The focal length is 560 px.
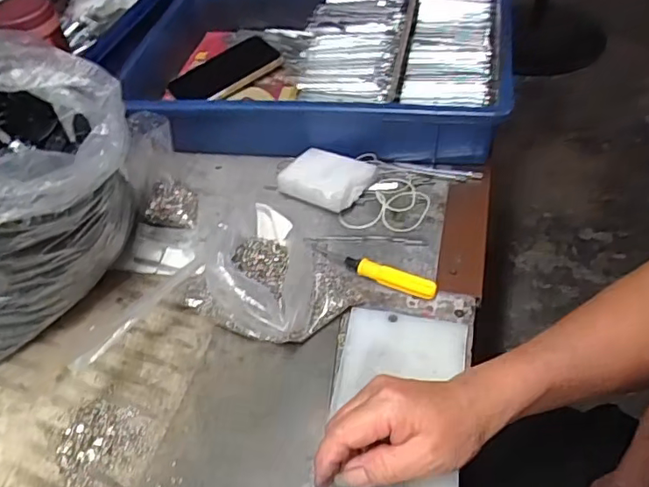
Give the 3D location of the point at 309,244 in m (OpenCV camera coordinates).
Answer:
(-0.014, 0.001, 0.508)

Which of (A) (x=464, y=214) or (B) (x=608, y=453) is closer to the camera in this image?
(A) (x=464, y=214)

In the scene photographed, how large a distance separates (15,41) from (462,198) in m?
0.405

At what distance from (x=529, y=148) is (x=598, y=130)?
8.11 inches

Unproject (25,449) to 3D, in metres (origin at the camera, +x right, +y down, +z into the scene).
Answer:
(-0.228, 0.157, 0.415)

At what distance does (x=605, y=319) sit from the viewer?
1.259 feet

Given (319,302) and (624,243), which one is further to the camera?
(624,243)

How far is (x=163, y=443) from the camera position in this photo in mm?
412

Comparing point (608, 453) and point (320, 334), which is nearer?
point (320, 334)

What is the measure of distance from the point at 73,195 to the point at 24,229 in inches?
1.49

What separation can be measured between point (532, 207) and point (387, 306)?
0.908m

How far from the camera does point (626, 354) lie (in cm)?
36.9

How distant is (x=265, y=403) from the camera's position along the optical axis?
42.7 centimetres

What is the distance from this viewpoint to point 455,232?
0.507 meters

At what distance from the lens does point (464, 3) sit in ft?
2.182

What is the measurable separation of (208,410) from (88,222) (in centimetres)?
17.0

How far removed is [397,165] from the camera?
1.884ft

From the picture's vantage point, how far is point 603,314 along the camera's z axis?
0.386 metres

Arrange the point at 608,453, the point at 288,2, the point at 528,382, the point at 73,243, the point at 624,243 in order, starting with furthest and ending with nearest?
the point at 624,243 → the point at 288,2 → the point at 608,453 → the point at 73,243 → the point at 528,382

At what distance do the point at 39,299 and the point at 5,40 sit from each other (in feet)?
0.661

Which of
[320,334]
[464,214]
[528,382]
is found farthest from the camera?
[464,214]

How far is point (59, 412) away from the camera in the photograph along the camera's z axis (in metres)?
0.432

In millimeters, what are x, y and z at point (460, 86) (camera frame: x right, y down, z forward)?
(136, -157, 565)
